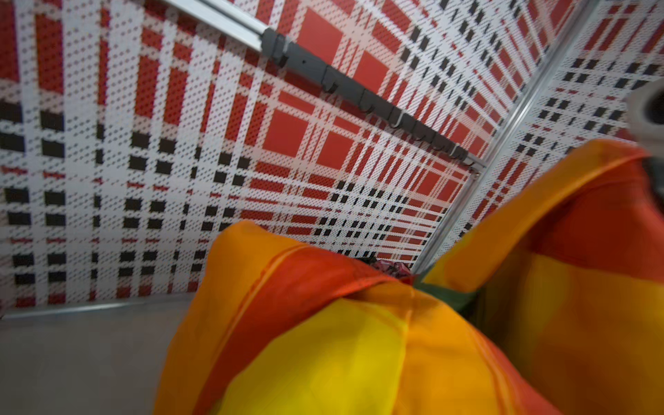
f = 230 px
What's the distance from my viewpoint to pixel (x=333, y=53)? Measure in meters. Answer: 0.381 m
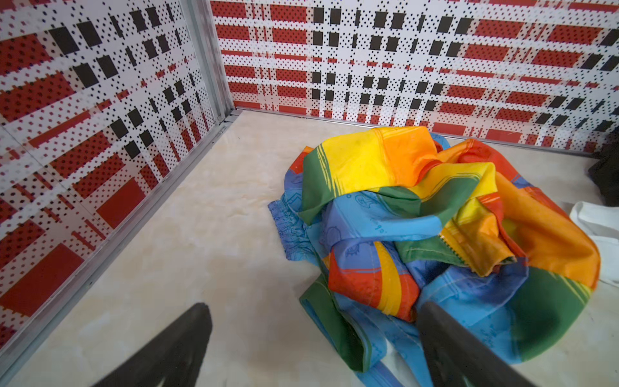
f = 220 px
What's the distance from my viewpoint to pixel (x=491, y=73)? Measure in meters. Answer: 0.414 m
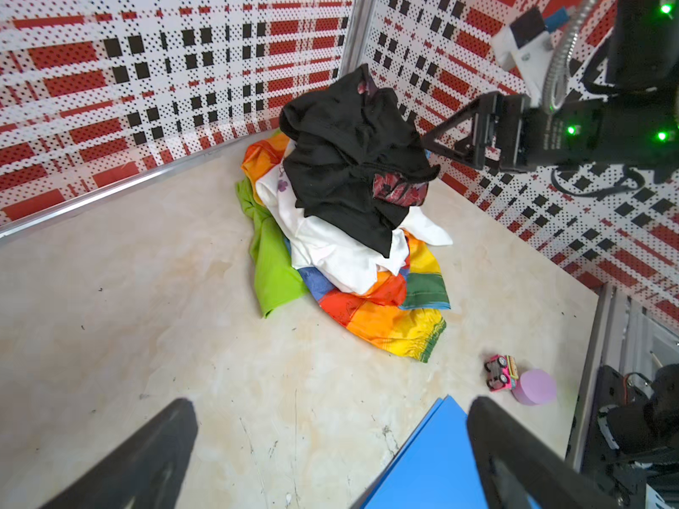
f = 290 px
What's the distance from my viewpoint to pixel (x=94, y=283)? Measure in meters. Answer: 0.361 m
